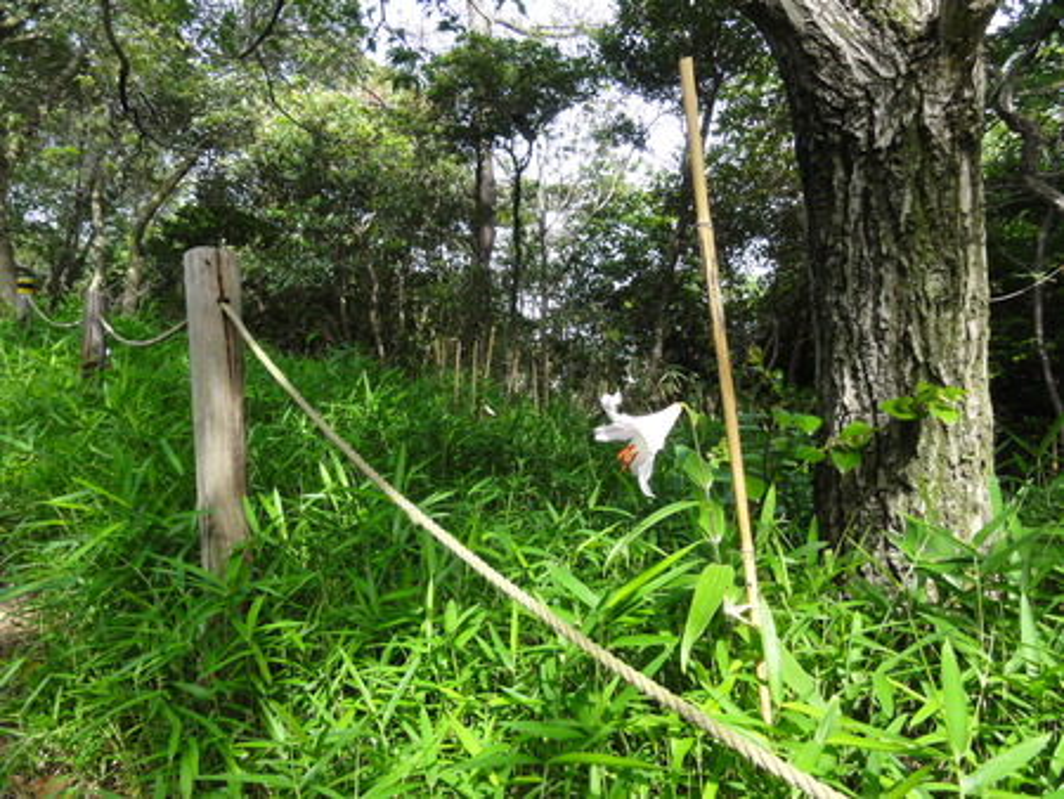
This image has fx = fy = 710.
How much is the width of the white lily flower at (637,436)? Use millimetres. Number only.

136

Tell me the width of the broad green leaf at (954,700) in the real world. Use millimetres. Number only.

27

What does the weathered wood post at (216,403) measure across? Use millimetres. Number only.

100

